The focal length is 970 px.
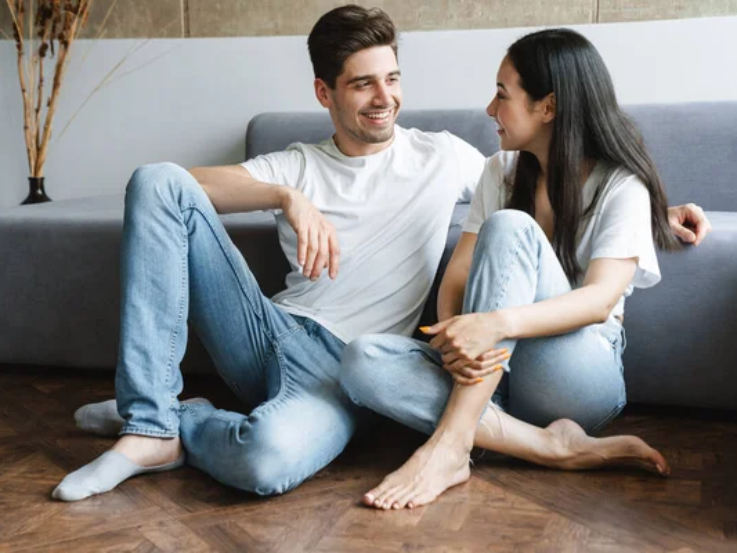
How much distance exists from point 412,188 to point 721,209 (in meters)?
1.01

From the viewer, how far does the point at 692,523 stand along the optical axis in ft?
5.25

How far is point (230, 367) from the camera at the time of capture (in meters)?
1.96

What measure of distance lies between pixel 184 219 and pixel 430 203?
0.52 metres

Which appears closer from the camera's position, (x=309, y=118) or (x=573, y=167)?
(x=573, y=167)

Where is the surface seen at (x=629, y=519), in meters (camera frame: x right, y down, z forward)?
(0.44, 0.41, 1.62)

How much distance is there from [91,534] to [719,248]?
4.54 feet

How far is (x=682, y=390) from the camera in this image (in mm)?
2181

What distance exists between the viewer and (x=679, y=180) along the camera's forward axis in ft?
8.58

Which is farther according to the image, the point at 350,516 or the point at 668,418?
the point at 668,418

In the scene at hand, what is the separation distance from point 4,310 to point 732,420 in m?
1.93

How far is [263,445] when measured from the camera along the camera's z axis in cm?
171

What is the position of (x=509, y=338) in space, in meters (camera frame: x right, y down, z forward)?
(0.25, 0.11, 1.70)

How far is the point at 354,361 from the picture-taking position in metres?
1.77

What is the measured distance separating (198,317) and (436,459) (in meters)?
0.56

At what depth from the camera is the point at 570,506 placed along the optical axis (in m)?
1.68

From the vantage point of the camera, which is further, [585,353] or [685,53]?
[685,53]

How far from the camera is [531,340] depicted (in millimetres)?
1792

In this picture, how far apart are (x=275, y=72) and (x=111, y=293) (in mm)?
1172

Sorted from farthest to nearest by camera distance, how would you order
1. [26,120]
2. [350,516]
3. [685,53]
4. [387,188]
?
[26,120] → [685,53] → [387,188] → [350,516]

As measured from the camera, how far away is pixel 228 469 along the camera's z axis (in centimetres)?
177

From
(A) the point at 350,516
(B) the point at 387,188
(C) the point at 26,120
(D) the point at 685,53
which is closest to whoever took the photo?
(A) the point at 350,516

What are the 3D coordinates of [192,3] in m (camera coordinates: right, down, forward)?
(-0.64, -1.00, 3.55)
